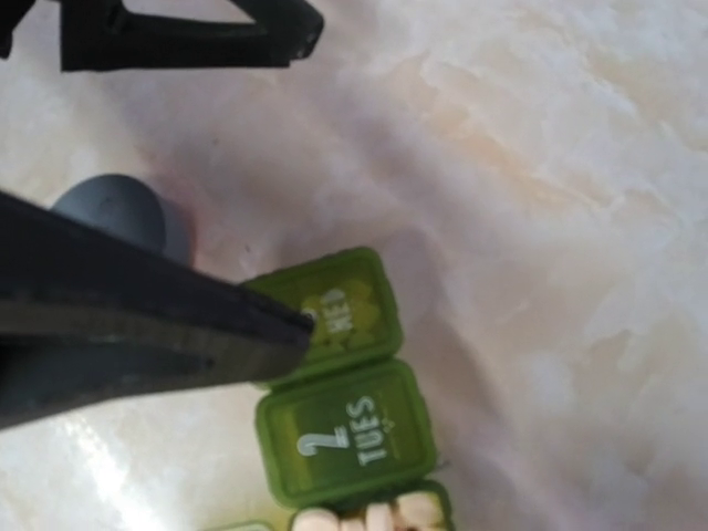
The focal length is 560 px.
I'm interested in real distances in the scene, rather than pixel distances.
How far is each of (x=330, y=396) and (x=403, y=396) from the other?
1.7 cm

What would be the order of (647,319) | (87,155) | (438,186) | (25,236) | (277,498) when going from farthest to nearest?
1. (87,155)
2. (438,186)
3. (647,319)
4. (277,498)
5. (25,236)

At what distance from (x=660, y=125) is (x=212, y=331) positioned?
15.4 cm

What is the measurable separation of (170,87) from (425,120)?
0.310 feet

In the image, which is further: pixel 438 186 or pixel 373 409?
pixel 438 186

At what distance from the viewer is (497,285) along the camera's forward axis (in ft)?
0.52

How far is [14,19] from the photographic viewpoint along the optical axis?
5.53 inches

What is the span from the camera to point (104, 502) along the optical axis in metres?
0.16

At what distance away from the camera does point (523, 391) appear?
0.15 m

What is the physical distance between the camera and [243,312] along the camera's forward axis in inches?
3.24

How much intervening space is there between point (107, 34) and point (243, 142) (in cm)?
5.6

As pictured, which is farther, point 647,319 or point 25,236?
point 647,319

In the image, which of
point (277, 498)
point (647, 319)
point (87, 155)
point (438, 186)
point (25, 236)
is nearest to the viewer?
point (25, 236)

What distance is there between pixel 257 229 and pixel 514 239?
0.258ft

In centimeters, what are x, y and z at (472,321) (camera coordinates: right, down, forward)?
(3.5, 1.6, 15.6)

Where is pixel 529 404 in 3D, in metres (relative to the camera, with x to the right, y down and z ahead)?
(0.049, 0.038, 0.147)

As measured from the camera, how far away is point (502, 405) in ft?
0.49

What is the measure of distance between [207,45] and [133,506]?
0.454 feet

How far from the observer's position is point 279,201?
0.581 feet

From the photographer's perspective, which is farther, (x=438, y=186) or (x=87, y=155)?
(x=87, y=155)

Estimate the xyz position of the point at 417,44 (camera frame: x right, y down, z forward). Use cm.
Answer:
(2.4, -7.6, 18.5)

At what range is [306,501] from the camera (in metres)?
0.13

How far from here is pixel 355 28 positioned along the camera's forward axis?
0.19 meters
